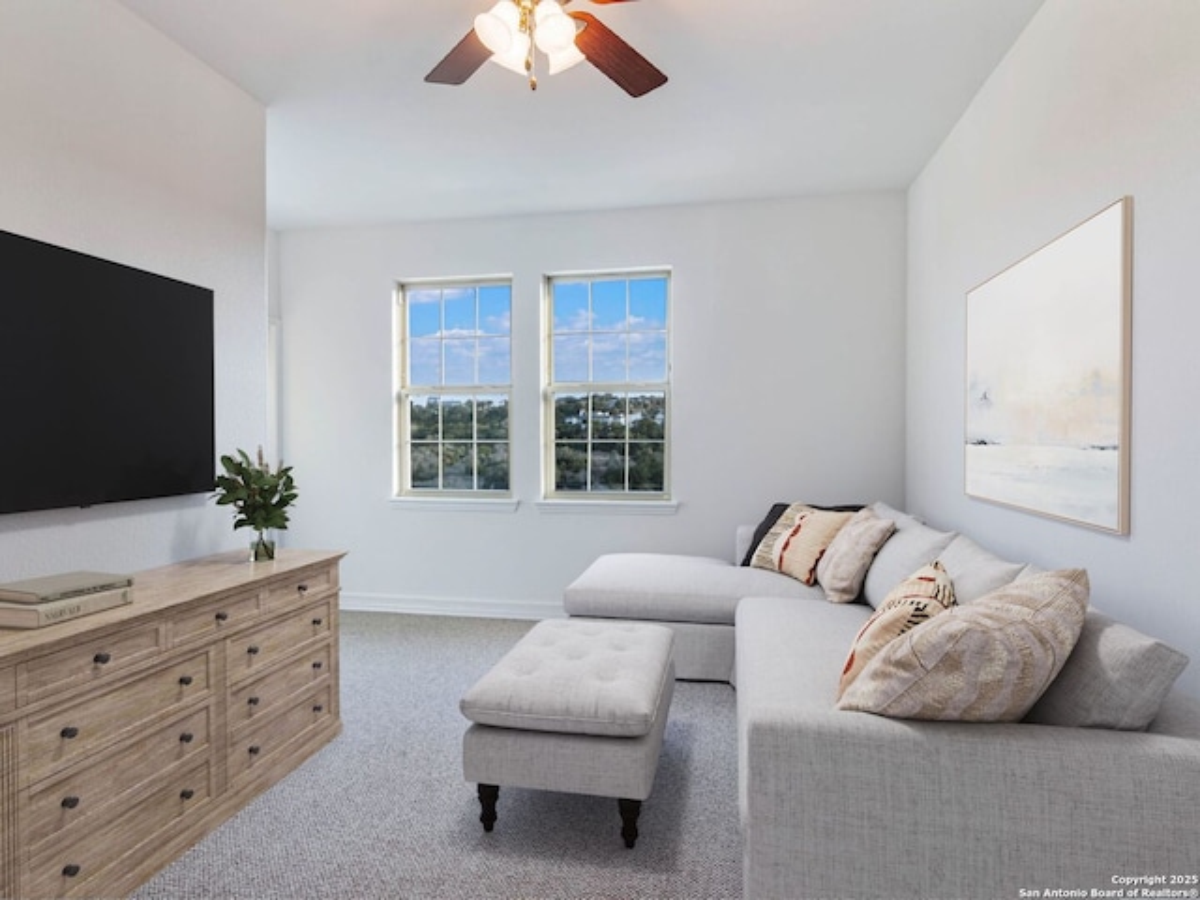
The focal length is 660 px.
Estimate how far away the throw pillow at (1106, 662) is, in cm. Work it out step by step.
Edge pixels: (1095, 610), (1029, 723)
True size ≈ 26.6 cm
Size in pixels = √((1095 − 1029)² + (723 − 610)²) = 131 px
Distance = focal length × true size / size in pixels = 660 × 26.6 / 131 = 134.0 cm
